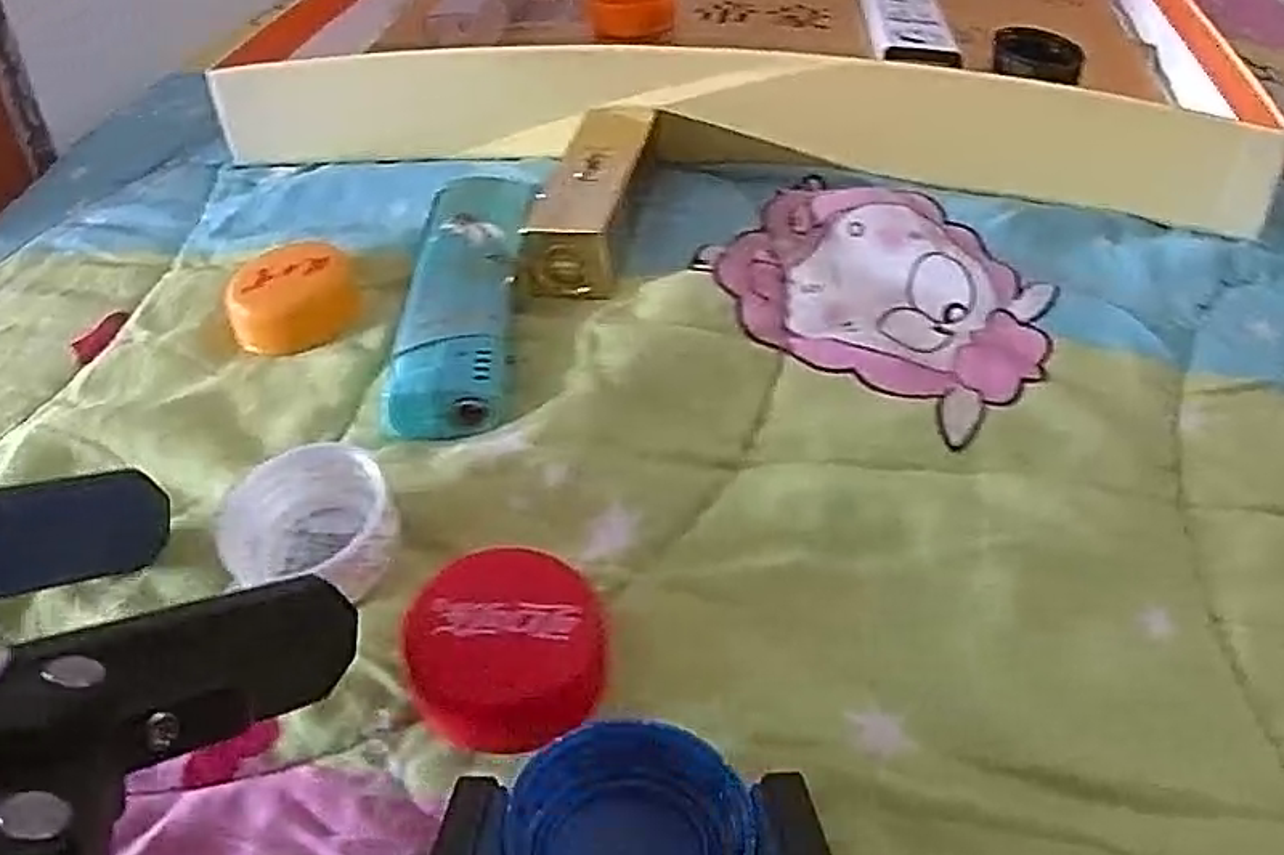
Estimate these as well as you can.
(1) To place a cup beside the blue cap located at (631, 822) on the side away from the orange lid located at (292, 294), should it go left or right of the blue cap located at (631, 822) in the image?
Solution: right
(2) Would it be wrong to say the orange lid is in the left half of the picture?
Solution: no
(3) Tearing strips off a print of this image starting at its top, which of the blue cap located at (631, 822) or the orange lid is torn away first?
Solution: the orange lid
